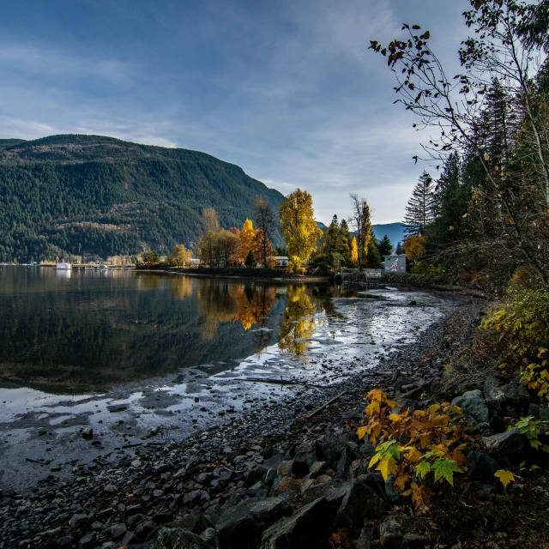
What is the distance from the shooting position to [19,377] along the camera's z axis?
12516 mm

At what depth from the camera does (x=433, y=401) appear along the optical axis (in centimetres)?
686

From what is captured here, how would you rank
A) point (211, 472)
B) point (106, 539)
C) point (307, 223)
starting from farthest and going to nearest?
point (307, 223), point (211, 472), point (106, 539)

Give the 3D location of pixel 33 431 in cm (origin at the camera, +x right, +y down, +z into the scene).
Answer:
(-547, 356, 832)

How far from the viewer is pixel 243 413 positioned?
914 cm

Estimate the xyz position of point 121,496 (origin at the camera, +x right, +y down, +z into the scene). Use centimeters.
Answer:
(-241, 349, 579)

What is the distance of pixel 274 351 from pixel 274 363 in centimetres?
197

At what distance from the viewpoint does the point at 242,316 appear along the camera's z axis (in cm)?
2602

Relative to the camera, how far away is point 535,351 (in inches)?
255

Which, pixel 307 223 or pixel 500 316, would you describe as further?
pixel 307 223

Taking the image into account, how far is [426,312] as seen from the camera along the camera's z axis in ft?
92.5

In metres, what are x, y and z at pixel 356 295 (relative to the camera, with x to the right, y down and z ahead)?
(9.67, 2.48, 43.38)

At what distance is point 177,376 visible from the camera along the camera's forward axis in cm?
1259

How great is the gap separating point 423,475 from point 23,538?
5.32 meters

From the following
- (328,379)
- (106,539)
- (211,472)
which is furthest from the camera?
(328,379)

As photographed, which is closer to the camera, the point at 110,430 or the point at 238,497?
the point at 238,497

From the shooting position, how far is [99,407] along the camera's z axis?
387 inches

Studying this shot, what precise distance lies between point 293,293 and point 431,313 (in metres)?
19.7

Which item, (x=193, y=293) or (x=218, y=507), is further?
(x=193, y=293)

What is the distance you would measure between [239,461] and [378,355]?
9.65 meters

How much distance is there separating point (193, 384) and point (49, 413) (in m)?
3.89

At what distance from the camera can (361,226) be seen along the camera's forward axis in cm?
7612

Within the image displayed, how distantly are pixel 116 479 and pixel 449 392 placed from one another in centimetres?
624
